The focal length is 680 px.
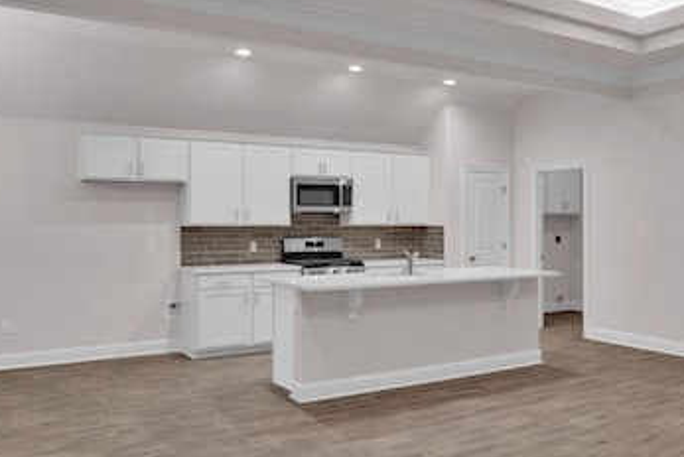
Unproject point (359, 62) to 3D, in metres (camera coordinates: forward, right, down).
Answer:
(6.37, 0.19, -1.54)

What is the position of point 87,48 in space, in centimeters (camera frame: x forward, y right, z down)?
(629, -214, -155)

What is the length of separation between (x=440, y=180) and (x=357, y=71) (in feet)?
6.48

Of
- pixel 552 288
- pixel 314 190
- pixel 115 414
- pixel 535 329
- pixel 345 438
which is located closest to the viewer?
pixel 345 438

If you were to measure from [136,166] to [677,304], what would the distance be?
18.3ft

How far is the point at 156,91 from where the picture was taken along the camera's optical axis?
694cm

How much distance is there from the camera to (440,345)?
5.74 m

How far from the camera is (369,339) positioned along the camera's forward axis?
5.42 m

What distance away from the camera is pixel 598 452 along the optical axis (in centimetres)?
382

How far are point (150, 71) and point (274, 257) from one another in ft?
8.06

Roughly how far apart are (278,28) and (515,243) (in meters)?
4.95

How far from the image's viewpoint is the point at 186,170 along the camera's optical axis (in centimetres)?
727

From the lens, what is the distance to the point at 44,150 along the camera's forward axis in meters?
6.97

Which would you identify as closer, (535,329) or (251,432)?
(251,432)

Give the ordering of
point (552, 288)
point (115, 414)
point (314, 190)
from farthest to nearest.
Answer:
point (552, 288)
point (314, 190)
point (115, 414)

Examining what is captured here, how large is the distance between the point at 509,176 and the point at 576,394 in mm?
4223

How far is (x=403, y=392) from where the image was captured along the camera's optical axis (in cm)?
535

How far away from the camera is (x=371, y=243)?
342 inches

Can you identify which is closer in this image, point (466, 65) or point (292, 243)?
point (466, 65)

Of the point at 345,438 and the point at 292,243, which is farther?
the point at 292,243

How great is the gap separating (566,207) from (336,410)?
238 inches

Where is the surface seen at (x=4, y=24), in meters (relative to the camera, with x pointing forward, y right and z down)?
(5.94, -2.64, -1.63)

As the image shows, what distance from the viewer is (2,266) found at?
6854 mm
